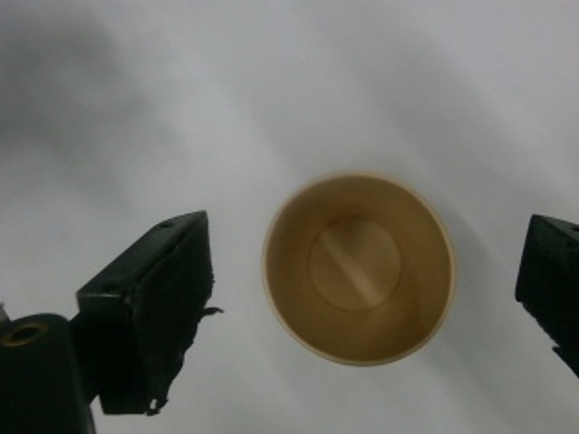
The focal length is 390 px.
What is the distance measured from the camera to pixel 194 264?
0.087 meters

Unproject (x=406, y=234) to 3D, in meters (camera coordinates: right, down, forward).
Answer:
(0.059, 0.009, 0.194)

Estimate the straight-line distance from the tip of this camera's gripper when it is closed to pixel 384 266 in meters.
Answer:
0.117

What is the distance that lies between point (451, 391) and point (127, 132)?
248mm

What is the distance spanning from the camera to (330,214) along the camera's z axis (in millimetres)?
204

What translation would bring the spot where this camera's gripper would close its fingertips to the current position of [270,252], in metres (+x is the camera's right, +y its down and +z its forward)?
(-0.026, 0.005, 0.044)

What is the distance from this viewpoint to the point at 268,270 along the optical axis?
0.153 meters

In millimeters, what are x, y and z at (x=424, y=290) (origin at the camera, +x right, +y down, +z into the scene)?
(62, 34, 175)

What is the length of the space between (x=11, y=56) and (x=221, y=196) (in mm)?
173

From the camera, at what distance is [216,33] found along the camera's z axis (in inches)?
10.04

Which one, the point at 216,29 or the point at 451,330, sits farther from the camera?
the point at 216,29

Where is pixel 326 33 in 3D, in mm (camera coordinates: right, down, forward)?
(24, -115, 244)

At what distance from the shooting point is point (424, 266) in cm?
18.1

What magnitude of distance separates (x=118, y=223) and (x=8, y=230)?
0.073 meters

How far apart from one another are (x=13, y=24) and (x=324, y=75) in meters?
0.212

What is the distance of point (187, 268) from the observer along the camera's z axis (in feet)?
0.274

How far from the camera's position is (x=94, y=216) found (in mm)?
255

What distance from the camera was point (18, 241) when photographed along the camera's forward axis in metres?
0.261

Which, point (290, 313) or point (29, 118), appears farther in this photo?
point (29, 118)

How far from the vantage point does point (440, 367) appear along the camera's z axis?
0.698ft

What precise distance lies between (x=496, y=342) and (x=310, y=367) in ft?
0.348

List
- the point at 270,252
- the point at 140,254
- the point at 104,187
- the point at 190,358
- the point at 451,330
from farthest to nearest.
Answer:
the point at 104,187 → the point at 190,358 → the point at 451,330 → the point at 270,252 → the point at 140,254

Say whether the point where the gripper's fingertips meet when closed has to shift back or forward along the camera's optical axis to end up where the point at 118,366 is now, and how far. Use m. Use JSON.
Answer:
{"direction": "back", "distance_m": 0.042}

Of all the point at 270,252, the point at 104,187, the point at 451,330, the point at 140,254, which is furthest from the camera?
the point at 104,187

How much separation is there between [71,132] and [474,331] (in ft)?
0.903

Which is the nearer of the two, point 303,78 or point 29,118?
point 303,78

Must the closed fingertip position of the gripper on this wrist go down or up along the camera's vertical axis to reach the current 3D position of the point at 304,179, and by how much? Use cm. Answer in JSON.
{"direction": "up", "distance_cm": 3.1}
